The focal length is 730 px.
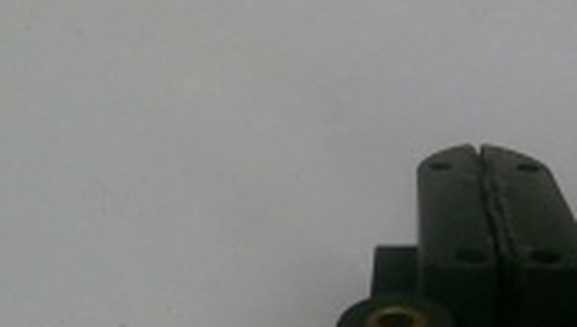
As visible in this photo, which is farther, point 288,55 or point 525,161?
point 288,55

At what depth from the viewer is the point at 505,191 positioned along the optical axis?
3.70 inches

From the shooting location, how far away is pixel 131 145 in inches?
6.27

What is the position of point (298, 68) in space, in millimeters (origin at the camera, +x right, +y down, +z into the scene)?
(3, -21, 162)

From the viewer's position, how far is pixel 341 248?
0.135 metres

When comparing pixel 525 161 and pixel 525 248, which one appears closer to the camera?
pixel 525 248

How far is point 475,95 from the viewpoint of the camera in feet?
0.486

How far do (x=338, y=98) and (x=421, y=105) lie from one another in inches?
0.70

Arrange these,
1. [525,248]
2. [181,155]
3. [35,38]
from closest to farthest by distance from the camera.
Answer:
1. [525,248]
2. [181,155]
3. [35,38]

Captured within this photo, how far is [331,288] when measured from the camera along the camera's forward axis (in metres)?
0.130

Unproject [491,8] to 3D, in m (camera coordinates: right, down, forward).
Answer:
(0.047, -0.036, 0.161)

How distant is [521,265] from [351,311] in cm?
1.9

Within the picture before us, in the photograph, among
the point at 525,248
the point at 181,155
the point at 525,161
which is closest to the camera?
the point at 525,248

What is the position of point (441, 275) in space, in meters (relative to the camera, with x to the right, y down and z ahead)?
(0.017, 0.012, 0.079)

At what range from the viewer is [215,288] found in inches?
5.34

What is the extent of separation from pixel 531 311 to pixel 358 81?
0.291 ft

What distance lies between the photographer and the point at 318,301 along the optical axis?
0.130 metres

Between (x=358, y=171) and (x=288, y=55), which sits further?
(x=288, y=55)

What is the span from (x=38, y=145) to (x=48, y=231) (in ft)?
0.074

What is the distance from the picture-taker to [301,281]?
5.21 inches

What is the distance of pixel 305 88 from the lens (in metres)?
0.159

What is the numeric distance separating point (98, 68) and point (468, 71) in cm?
8.3

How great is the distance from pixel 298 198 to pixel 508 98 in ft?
0.157
